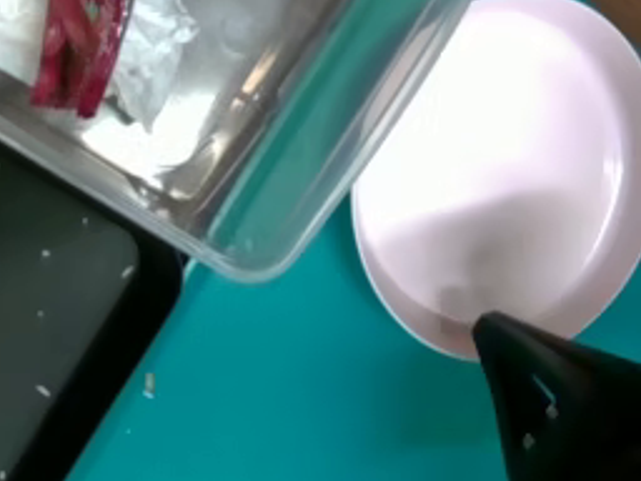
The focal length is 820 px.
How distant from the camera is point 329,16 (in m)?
0.374

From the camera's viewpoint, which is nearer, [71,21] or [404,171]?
[71,21]

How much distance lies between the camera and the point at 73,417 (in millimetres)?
365

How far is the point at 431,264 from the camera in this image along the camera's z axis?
1.383ft

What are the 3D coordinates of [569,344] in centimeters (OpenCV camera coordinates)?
(10.9, 4.6, 36.1)

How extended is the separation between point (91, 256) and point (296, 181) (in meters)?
0.109

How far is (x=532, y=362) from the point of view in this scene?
35.5cm

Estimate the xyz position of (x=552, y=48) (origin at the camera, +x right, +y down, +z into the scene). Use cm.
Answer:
(11.6, -9.6, 41.7)

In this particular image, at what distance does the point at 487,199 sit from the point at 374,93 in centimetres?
15.2

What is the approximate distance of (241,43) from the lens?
36.6 cm

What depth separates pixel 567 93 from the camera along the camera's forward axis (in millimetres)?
430

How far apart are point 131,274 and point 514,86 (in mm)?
212

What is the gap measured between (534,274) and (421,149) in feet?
0.332

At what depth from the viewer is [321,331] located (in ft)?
1.345

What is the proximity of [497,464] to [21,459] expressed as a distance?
263mm

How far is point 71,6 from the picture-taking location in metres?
0.282

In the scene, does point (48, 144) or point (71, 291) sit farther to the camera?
point (71, 291)

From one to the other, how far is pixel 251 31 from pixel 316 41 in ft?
0.098

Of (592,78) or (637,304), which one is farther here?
(637,304)

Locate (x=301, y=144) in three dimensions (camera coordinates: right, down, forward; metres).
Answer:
(-0.008, -0.040, 0.341)

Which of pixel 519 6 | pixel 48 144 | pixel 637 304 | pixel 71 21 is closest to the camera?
pixel 71 21

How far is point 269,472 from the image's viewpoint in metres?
0.413

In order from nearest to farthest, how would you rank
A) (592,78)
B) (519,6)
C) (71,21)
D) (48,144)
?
(71,21), (48,144), (519,6), (592,78)
